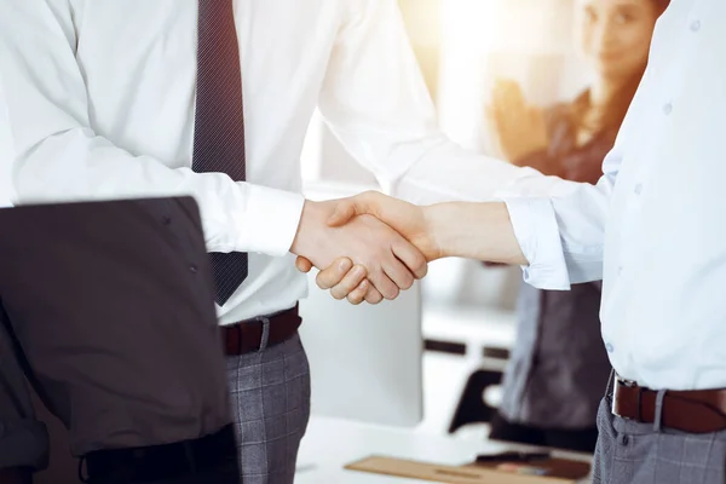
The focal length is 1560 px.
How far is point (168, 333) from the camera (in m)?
1.518
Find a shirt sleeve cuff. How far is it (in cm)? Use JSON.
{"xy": [539, 242], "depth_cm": 201.4}
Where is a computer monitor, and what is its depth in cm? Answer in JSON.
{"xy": [363, 350], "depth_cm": 229.6}
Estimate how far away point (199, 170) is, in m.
2.012
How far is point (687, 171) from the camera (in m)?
1.765
